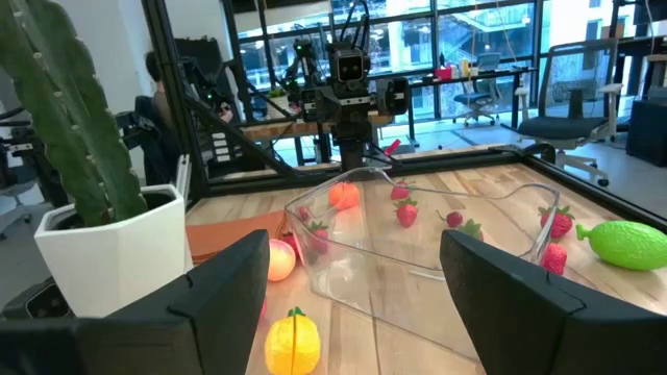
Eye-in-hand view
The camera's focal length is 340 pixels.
how far sideways is the green fruit seen at (x=628, y=244) from the tool tip
1. right: 30.4 cm
2. left: 30.4 cm

1. right: 30.4 cm

How far forward until the jaws are level with the orange fruit seen at (x=344, y=192)?
1. 37.6 cm
2. 8.6 cm
3. 18.0 cm
4. 4.1 cm

1. 37.6 cm

Give the depth of the green fruit seen at (x=628, y=244) relative to the camera.
1. 61.4 cm
2. 35.7 cm
3. 20.8 cm
4. 105.5 cm

2. 35.7 cm

